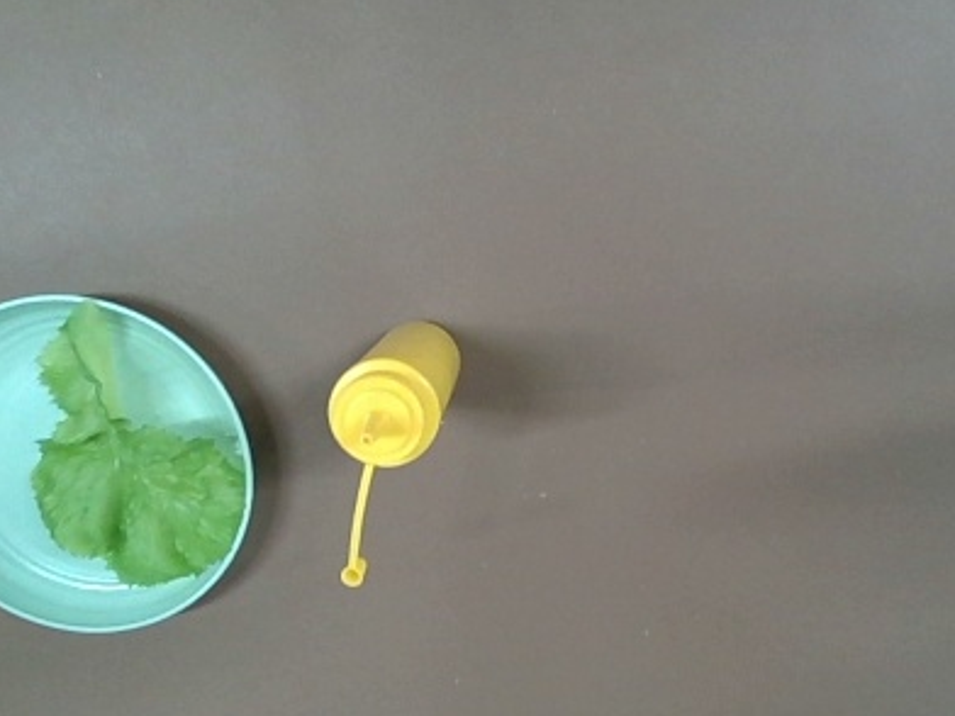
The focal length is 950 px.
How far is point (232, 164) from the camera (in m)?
0.516
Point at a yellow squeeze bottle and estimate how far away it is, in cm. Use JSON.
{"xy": [393, 395], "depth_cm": 39.4}
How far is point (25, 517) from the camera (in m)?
0.558
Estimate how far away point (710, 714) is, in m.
0.592
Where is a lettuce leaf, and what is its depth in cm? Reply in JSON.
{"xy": [142, 500], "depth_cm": 54.2}
